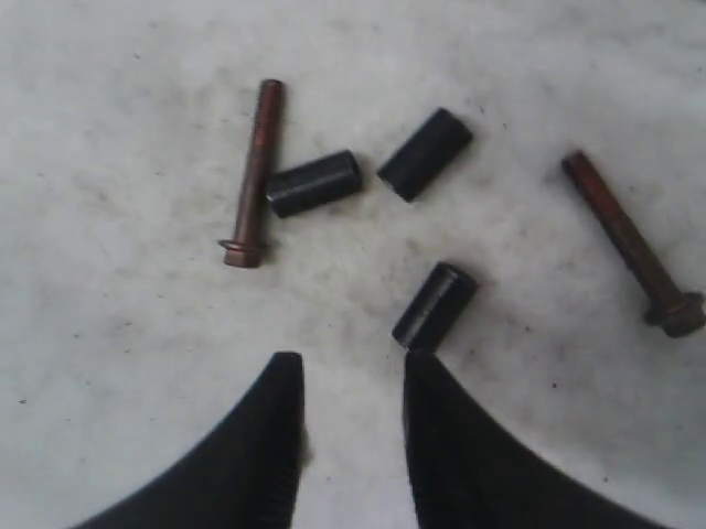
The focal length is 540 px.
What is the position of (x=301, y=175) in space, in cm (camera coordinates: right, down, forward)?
(-1.9, -2.4, 20.0)

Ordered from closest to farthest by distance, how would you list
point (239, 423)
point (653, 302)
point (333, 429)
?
point (239, 423) → point (653, 302) → point (333, 429)

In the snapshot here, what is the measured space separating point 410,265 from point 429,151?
0.046 meters

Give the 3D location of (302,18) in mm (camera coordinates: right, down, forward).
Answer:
(-20, -86, 212)

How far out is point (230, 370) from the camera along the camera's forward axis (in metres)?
0.223

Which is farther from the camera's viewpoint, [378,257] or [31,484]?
[31,484]

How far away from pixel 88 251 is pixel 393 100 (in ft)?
0.458

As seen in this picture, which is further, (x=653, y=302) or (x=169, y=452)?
(x=169, y=452)

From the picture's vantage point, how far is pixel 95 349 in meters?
0.230

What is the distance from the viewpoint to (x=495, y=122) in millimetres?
205

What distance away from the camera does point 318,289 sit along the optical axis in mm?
217

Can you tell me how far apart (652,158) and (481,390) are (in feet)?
0.351

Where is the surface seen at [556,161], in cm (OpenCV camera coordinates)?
(7.6, -2.9, 20.3)

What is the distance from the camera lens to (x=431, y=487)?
0.300 ft

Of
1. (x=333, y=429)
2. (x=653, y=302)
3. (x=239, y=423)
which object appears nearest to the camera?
(x=239, y=423)

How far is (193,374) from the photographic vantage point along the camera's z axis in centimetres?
22.5

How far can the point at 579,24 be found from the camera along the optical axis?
0.656ft

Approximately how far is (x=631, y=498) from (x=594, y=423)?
0.032 m

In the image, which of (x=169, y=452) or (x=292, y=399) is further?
(x=169, y=452)

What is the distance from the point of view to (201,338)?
0.734ft

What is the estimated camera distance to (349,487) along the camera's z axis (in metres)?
0.221

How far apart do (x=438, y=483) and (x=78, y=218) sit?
0.196 m

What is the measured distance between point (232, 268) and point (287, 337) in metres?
0.036
